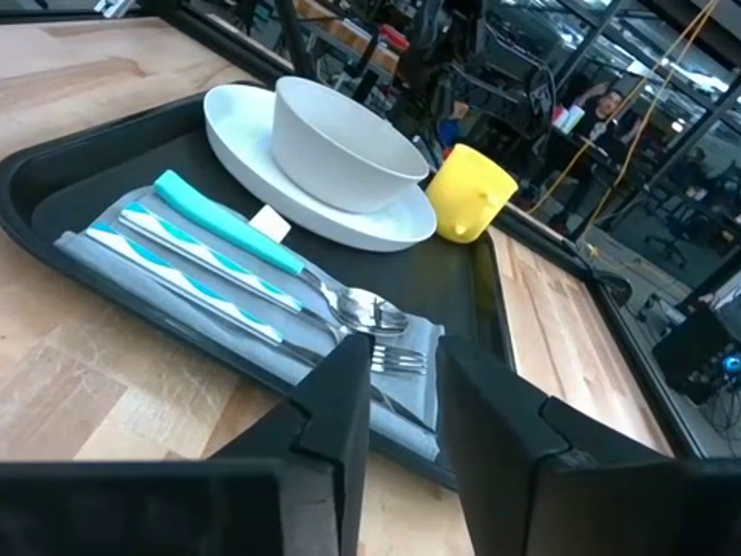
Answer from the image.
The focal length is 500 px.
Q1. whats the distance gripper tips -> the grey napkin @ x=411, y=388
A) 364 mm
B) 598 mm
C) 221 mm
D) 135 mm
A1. C)

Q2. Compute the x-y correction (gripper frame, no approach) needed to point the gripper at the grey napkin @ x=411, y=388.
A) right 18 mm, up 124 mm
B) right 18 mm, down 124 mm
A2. B)

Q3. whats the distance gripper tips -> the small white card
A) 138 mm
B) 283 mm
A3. B)

